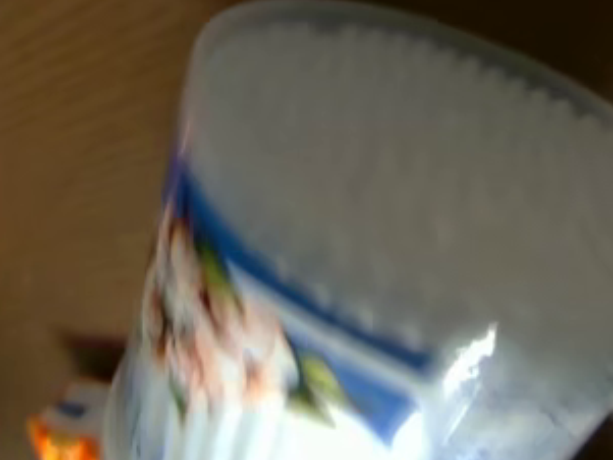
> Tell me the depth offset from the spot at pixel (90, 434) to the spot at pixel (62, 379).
3.7 cm
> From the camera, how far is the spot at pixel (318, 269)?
8.0 cm
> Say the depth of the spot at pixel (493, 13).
11.9 cm
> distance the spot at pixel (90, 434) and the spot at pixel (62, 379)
4.4 cm
